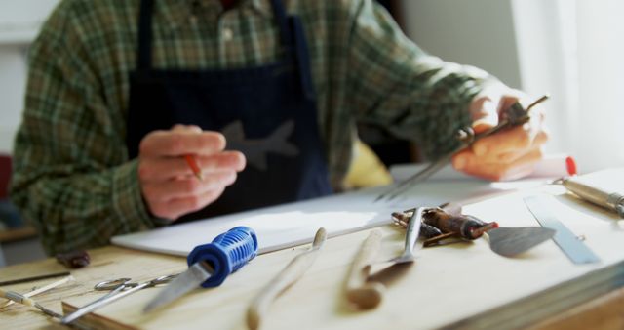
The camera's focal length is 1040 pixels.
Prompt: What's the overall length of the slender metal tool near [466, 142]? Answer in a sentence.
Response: I make the slender metal tool near [466, 142] about 19.5 cm.

